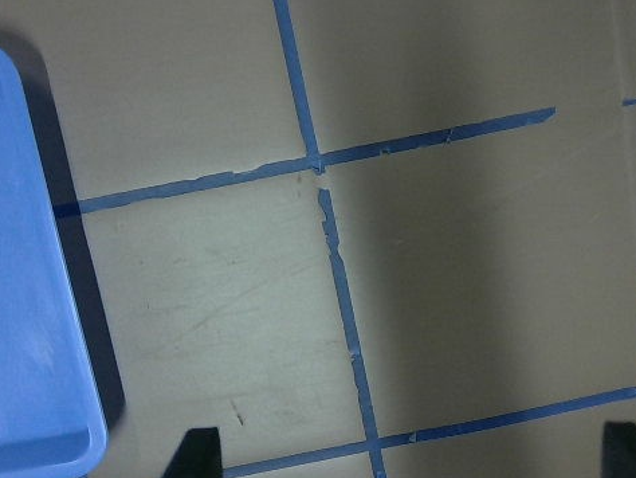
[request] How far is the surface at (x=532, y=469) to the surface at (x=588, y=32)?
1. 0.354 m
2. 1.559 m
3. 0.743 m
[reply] 1.
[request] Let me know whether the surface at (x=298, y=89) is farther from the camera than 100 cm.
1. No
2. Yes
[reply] 1.
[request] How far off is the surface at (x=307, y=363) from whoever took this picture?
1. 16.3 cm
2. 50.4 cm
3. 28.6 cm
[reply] 2.
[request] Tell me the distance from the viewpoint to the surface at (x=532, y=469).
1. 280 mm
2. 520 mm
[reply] 2.
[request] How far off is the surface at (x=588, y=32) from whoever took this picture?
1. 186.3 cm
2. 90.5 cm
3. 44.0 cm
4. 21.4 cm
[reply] 3.
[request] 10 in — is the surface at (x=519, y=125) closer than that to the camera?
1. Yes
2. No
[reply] 2.
